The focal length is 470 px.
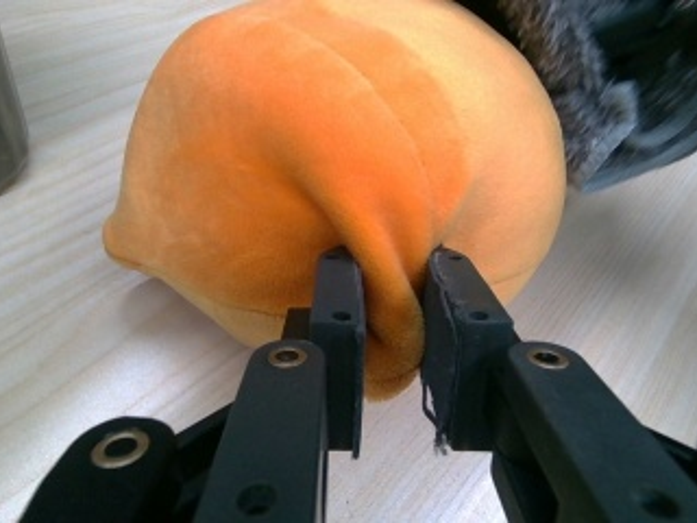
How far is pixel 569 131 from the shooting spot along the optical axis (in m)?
0.152

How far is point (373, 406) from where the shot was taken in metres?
0.165

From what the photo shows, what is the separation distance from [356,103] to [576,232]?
0.631ft

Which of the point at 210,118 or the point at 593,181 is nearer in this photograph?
the point at 210,118

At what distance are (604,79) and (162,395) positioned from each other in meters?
0.175

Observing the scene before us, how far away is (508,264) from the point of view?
11.8cm

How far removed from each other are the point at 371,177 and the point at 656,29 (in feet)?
0.401

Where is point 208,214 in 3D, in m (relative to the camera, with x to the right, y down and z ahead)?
(-0.030, -0.010, 0.102)

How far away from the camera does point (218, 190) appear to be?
9.8 centimetres

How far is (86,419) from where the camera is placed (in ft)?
0.466

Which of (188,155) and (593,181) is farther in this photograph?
(593,181)

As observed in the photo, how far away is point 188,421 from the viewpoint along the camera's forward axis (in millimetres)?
148

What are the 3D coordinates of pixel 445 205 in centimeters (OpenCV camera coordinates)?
(1.9, -1.1, 9.4)

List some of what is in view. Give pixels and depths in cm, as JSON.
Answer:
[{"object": "grey fabric", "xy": [573, 75], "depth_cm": 14.6}, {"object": "orange plush", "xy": [323, 140], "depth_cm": 8.7}]

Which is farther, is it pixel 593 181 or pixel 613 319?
pixel 613 319

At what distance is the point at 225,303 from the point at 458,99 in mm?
74

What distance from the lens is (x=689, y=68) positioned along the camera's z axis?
0.476 feet

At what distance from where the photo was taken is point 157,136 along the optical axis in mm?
106
